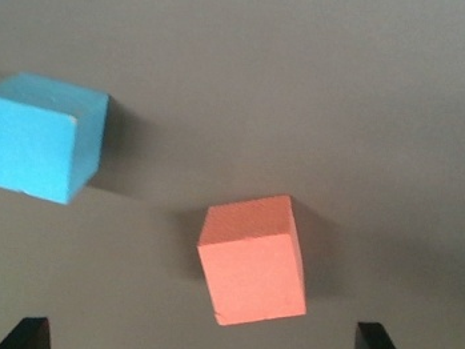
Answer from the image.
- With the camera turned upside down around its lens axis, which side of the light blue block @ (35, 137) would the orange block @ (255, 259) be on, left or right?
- Left
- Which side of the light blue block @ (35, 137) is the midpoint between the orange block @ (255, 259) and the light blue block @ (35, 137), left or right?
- Right
